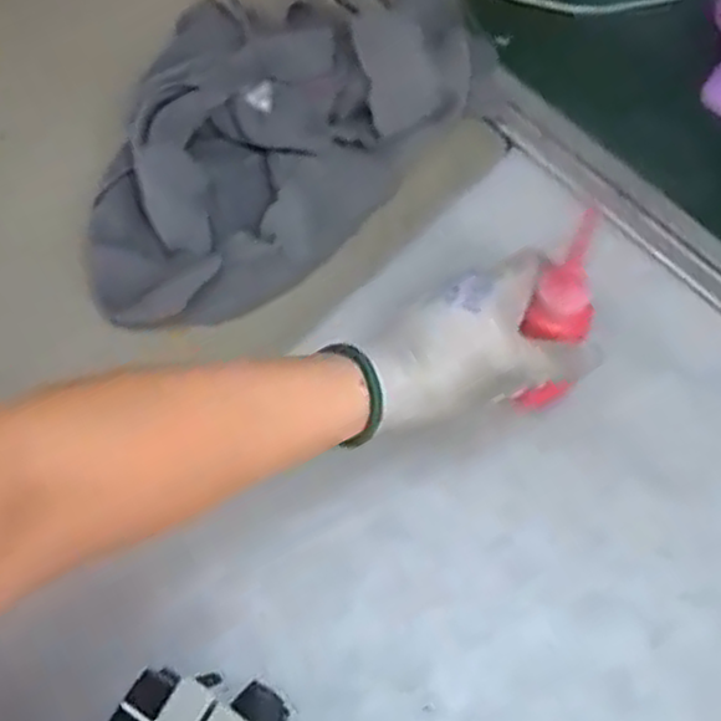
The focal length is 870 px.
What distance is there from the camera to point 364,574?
21.14 inches

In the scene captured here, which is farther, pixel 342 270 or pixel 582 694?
pixel 342 270

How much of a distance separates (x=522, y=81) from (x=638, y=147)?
10.5 cm

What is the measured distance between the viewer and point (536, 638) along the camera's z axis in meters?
0.531

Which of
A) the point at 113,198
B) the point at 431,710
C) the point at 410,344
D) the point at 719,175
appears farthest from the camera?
the point at 719,175

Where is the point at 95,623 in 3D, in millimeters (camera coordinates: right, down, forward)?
(-156, 152, 508)

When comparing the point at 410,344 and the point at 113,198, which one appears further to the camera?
the point at 113,198

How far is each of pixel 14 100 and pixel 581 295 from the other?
39.2 cm

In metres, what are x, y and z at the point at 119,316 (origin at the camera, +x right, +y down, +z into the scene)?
(-0.153, -0.029, 0.536)

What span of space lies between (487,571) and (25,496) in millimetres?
310

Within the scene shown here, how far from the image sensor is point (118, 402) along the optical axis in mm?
346

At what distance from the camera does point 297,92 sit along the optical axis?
61.5cm

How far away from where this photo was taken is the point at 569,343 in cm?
50.2

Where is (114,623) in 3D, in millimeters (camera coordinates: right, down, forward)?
(-145, 152, 510)

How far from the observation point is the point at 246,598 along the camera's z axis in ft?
1.722

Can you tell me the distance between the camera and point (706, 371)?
1.918 feet

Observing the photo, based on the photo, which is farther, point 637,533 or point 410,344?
point 637,533

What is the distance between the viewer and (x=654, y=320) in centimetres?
58.8

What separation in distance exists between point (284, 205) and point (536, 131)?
21.3cm

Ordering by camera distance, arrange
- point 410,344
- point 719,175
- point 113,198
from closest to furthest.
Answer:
1. point 410,344
2. point 113,198
3. point 719,175

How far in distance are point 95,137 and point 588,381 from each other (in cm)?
36.8

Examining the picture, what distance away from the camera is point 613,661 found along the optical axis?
0.529 meters

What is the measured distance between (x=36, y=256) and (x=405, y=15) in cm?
31.0
